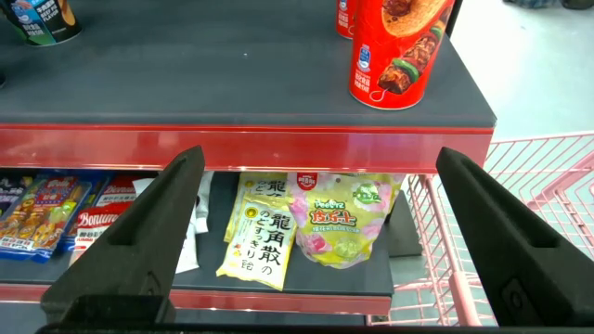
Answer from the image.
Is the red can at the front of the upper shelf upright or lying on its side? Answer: Upright
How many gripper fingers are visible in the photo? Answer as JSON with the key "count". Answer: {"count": 2}
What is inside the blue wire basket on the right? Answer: The wire basket is pink, not blue.
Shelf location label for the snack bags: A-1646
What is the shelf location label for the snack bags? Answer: The shelf location label for the snack bags is A-1646.
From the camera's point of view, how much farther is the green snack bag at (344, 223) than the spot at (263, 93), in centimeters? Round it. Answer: 24
